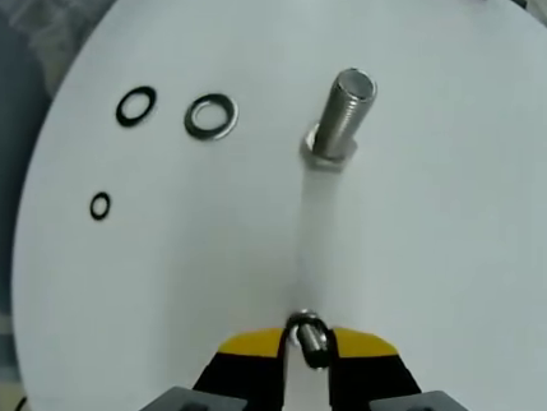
From this vantage point, how far off is the point at (219, 213), in inches? Digits only. 6.1
From this vantage point, how far off is the point at (123, 355), in inches? Digits only. 5.3
From this vantage point, how far off is the small washer located at (101, 206), in inches? Digits only. 6.1
From this vantage point, how far off is the point at (211, 158), in inches? Digits only. 6.4
